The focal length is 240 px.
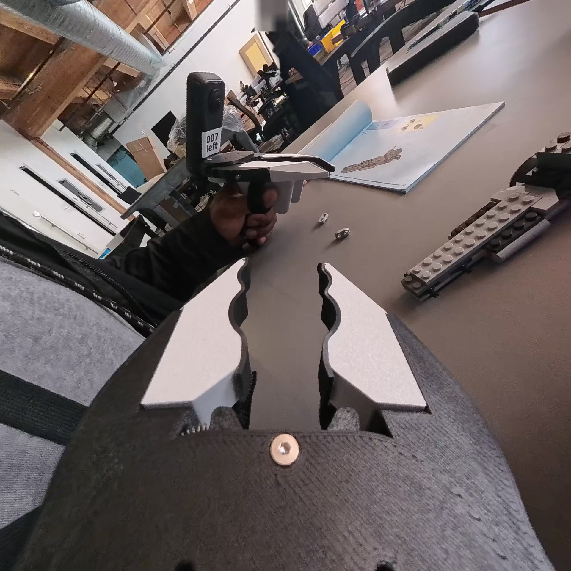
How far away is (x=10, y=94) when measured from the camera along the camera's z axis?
3875 millimetres

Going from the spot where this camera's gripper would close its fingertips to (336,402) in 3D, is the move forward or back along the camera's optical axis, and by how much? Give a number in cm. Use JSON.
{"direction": "back", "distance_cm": 8.0}

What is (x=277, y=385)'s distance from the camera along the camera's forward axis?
191 millimetres

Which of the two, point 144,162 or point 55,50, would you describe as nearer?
point 144,162

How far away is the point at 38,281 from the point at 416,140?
40.8 cm

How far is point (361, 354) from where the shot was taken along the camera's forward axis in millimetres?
77

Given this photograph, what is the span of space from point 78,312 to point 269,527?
0.803ft

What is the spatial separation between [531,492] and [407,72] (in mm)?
573

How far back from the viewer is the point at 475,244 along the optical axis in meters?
0.15

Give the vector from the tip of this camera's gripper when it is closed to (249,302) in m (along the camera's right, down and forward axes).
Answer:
(-0.043, 0.035, 0.136)

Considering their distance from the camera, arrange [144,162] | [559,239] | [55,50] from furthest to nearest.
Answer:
1. [55,50]
2. [144,162]
3. [559,239]

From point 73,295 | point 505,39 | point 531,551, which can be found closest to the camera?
point 531,551

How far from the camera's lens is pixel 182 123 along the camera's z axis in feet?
4.88

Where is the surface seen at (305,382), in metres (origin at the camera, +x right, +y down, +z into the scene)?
(0.015, 0.072, 0.178)

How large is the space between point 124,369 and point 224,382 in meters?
0.03

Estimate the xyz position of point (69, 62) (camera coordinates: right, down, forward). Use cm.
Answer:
(-368.0, -378.6, 407.5)

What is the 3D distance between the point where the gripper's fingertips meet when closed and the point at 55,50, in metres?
5.76

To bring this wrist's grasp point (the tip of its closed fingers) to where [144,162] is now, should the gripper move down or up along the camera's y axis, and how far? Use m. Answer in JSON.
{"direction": "up", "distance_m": 1.177}

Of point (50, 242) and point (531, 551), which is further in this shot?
point (50, 242)

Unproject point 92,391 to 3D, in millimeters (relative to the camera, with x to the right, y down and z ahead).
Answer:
(-148, 81, 183)

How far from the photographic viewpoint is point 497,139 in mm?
211

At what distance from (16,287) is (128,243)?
1.64 m

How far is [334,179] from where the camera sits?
350 millimetres

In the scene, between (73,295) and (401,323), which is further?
(73,295)

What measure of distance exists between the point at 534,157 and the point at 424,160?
0.11m

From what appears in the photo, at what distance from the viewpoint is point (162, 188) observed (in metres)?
1.76

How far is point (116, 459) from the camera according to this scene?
0.170ft
